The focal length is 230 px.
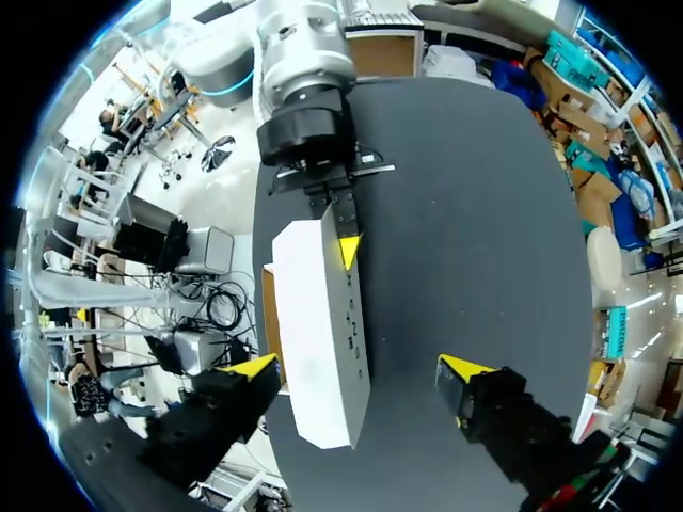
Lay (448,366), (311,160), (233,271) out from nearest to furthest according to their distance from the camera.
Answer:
(448,366) → (311,160) → (233,271)

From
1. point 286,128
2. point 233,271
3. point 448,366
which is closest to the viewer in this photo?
point 448,366

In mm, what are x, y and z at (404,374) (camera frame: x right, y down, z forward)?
(76, 159, 316)

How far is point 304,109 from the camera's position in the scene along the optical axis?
4.93 inches

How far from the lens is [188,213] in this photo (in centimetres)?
140.3

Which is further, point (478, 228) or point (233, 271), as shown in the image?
point (233, 271)

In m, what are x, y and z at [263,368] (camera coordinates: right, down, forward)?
(-0.044, 0.045, 0.093)

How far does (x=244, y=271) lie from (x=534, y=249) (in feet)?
3.93

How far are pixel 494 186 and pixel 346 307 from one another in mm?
356

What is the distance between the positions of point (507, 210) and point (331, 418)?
0.42 metres

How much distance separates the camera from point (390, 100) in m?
0.40

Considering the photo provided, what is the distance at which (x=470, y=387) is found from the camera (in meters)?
0.07

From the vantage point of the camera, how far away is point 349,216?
0.695 feet

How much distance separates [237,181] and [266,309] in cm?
145.2

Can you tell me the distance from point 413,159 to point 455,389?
15.38 inches

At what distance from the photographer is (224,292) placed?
1043 millimetres

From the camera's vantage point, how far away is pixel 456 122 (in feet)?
1.22

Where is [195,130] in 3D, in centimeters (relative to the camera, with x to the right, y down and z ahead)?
(-120.8, -107.1, 110.1)

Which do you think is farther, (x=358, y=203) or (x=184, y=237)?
(x=184, y=237)

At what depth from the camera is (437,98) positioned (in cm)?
38.6

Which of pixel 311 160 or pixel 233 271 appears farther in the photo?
pixel 233 271

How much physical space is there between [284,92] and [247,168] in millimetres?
1537

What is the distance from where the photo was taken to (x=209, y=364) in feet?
2.88
